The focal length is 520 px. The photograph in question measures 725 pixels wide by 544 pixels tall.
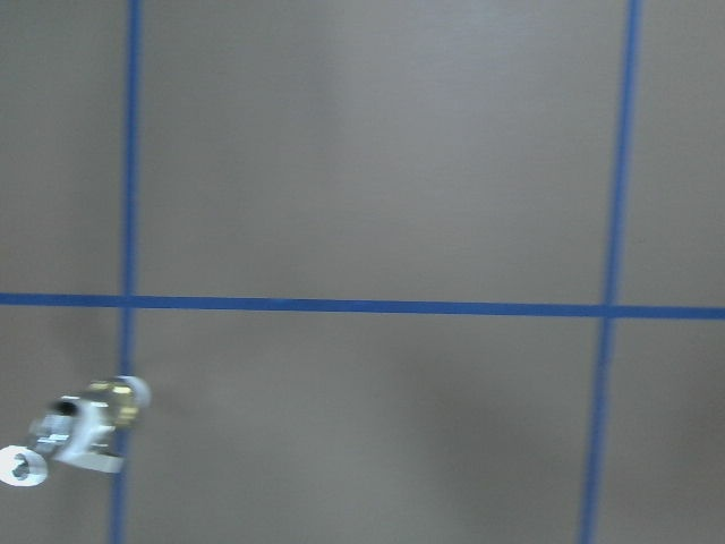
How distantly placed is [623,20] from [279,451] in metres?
0.44

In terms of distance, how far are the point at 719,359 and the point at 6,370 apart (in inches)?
23.14

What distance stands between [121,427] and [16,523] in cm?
12.8

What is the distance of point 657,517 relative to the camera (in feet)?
1.41

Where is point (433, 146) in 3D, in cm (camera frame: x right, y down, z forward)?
(5.7, -9.9, 41.9)

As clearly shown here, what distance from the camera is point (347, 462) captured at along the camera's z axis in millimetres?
432

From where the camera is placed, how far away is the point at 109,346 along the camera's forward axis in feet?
1.41

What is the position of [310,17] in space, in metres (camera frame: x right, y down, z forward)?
(-0.041, -0.202, 0.417)

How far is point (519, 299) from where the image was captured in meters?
0.42

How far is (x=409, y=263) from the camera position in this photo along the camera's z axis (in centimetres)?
42.4

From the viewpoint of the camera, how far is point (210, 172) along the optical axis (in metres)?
0.42

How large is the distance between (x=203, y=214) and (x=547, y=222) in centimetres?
27.9

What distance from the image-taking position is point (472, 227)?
0.42 meters

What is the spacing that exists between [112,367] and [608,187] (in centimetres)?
43.0

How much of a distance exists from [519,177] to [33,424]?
449 millimetres

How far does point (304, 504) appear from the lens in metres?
0.43

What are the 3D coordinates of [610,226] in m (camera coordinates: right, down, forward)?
(0.199, -0.035, 0.420)

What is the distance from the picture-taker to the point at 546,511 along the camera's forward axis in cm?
43.1
